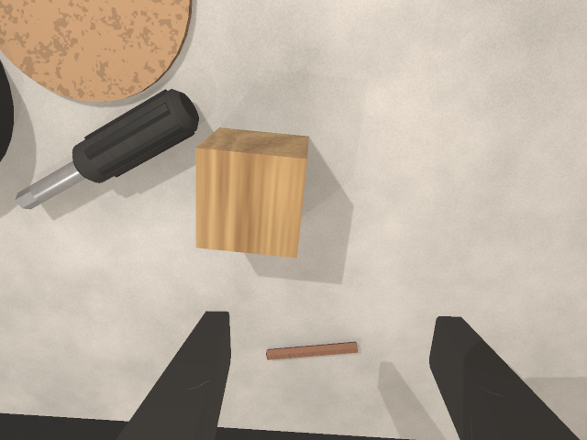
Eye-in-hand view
Estimate how far the cube at (250, 192) lies from the screwdriver at (120, 145) in the physical scene.

Roughly 6cm

What's the depth of the cube at (250, 192) in this frame?

Roughly 16cm

Distance of the screwdriver at (120, 145) from the lens?

Roughly 17cm

Taking the spot at pixel (490, 24) as the closer one, how much farther is the spot at pixel (38, 302)?

Roughly 6cm

Checking: how far is the spot at pixel (557, 78) from my camera right now?

Roughly 17cm

How far does the spot at pixel (557, 78) sit from the spot at pixel (2, 123)?

Roughly 24cm

Please report the distance between the lens and the spot at pixel (2, 123).

Roughly 19cm

What is the depth value of the spot at pixel (240, 65)?

Roughly 18cm

